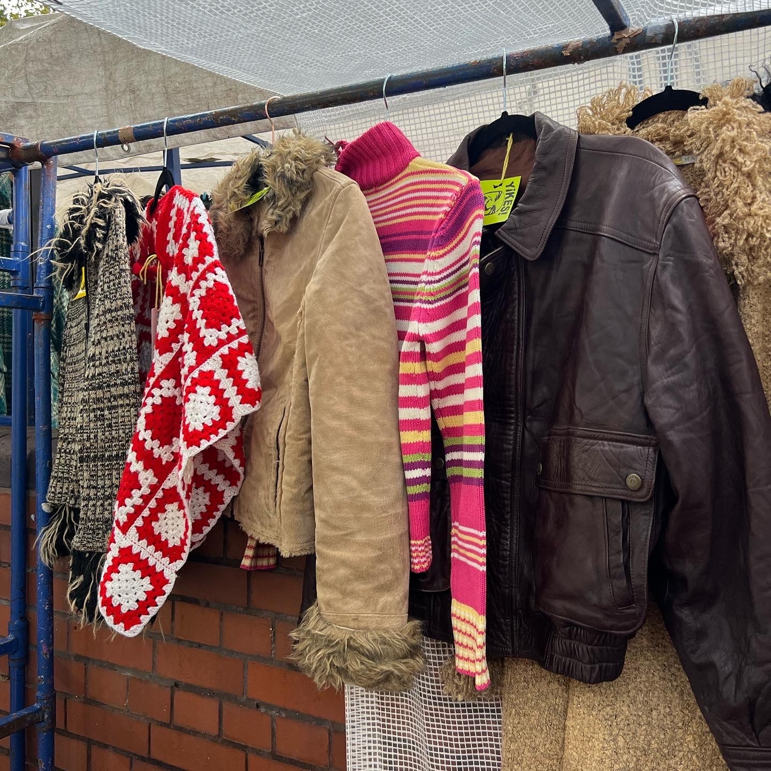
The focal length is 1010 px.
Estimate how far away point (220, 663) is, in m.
1.967
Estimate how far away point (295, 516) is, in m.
1.489
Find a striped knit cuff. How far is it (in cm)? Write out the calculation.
Pixel: (470, 644)
Opposite edges: (461, 602), (480, 690)
Span in the image = √((480 - 461)² + (690 - 602)²) = 90 px
True span ≈ 12.2 cm
Distance from the camera = focal length × true span / span in the image = 1010 × 12.2 / 90 = 136.9 cm
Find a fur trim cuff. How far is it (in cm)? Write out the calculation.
Pixel: (357, 654)
Opposite edges: (294, 646), (422, 662)
Span in the image = √((422 - 294)² + (662 - 646)²) = 129 px
True span ≈ 17.8 cm
Distance from the camera = focal length × true span / span in the image = 1010 × 17.8 / 129 = 139.4 cm
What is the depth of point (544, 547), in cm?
139.2
